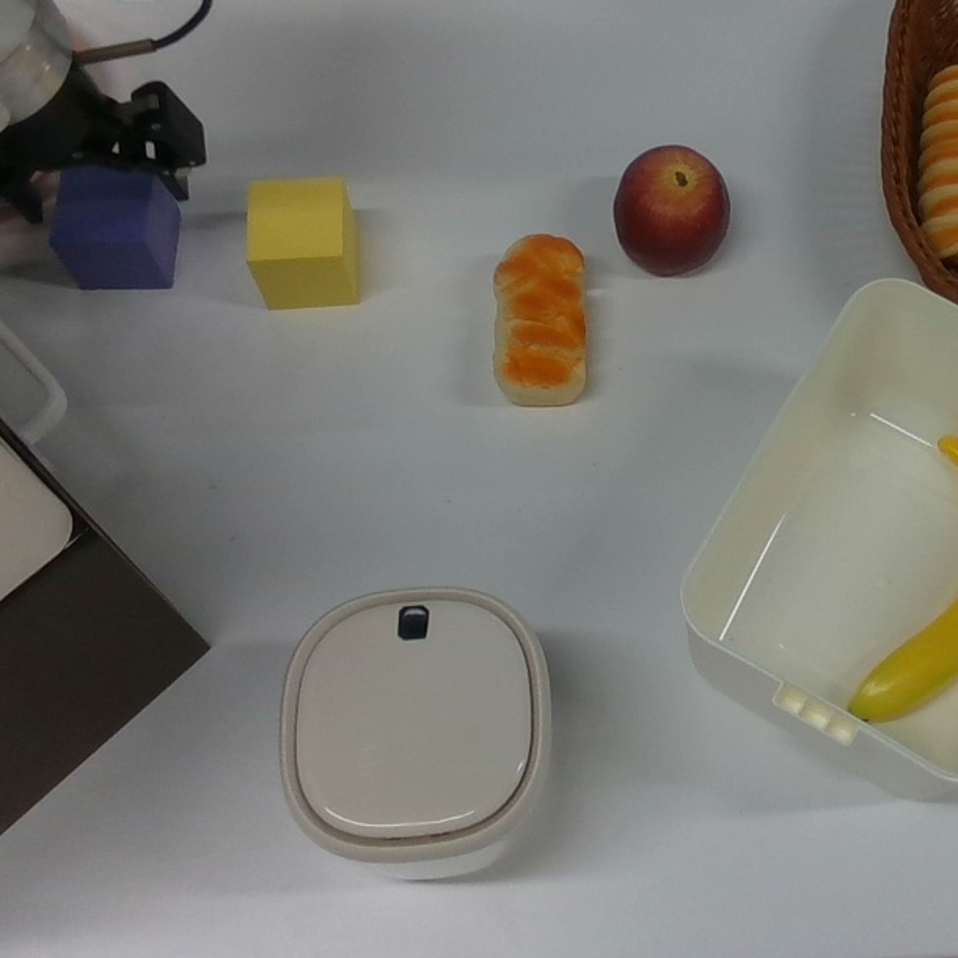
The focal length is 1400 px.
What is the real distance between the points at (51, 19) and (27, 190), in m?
0.203
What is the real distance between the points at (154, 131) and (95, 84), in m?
0.042
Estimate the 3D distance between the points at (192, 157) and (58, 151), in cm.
9.1
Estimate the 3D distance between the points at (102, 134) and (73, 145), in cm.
3.3
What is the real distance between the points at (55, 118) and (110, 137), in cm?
6.0
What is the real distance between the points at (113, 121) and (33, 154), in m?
0.054
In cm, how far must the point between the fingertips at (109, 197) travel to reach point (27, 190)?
4.8
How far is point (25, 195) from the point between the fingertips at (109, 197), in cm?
4.9
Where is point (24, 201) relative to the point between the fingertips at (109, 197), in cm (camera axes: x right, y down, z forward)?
-4.1, 0.7, -3.0
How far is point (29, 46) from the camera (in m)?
0.696
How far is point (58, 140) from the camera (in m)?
0.770
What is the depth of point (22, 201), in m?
0.873
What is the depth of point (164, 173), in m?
0.865
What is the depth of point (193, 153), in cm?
84.8
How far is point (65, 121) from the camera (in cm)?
76.4
